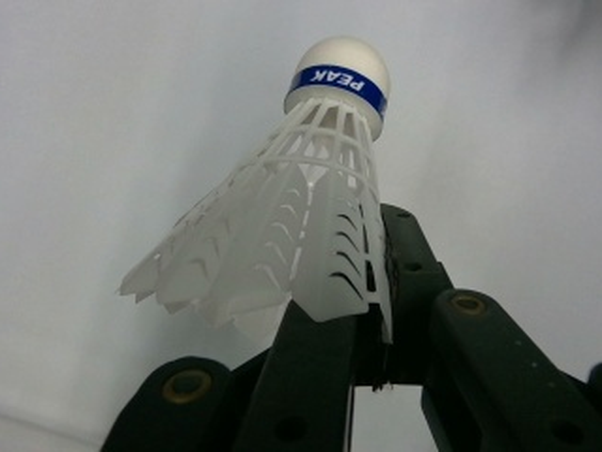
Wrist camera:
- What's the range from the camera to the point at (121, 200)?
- Roughly 9.6 inches.
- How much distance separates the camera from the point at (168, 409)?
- About 2.2 inches.
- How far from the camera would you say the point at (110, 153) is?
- 9.7 inches or so.
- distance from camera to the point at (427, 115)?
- Looks like 9.1 inches.
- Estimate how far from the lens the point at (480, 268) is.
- I'd estimate 8.7 inches.
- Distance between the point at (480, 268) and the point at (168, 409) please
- They're about 8.0 inches apart.
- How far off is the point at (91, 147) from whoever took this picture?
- I'd say 9.8 inches.
